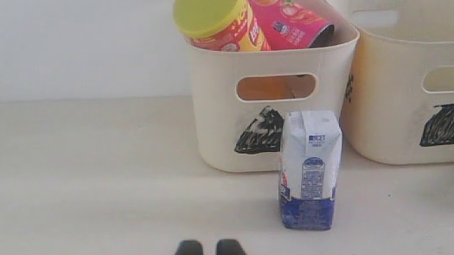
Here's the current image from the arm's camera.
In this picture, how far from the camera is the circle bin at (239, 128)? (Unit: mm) Looks like 447mm.
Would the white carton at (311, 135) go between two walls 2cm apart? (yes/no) No.
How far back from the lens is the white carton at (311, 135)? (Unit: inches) About 13.6in from the camera.
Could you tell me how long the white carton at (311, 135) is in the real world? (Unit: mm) around 108mm
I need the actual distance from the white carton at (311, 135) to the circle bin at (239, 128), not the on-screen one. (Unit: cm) I get 11.4cm.
